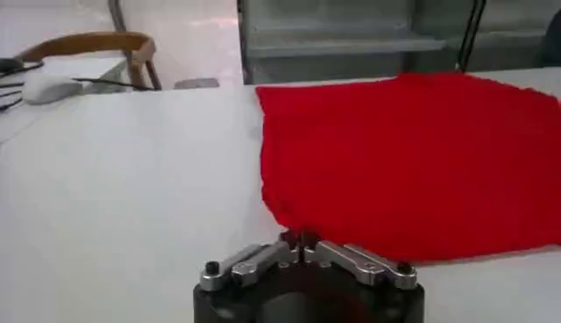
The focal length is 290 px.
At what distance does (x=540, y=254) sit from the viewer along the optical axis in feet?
0.772

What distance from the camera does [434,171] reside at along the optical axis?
0.330m

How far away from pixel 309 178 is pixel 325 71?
56.62 inches

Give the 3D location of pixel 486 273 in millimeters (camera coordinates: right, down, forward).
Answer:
(158, 84, 222)

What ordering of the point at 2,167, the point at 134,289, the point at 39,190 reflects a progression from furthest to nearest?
the point at 2,167 > the point at 39,190 > the point at 134,289

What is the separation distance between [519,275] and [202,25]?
1.812 metres

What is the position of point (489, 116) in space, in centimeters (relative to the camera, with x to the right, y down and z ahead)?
(32.8, -7.7, 45.2)

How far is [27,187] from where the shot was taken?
32.7 cm

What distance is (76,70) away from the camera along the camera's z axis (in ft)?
2.508

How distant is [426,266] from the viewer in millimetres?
228

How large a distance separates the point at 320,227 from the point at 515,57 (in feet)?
5.205

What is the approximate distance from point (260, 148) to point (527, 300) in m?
0.298

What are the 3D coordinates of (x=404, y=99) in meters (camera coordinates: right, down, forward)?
(0.222, -0.118, 0.520)

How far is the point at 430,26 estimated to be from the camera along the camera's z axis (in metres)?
1.428

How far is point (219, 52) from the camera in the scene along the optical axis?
1.741 m

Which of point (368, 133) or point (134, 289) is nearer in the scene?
point (134, 289)

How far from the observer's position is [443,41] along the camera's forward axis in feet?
4.309

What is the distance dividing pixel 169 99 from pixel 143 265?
1.309 ft

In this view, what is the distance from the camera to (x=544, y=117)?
0.445 m

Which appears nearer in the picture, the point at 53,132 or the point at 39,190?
the point at 39,190

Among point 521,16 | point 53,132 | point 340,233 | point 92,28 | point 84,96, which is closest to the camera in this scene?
point 340,233

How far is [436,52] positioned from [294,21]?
2.388 feet

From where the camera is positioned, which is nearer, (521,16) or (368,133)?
(368,133)
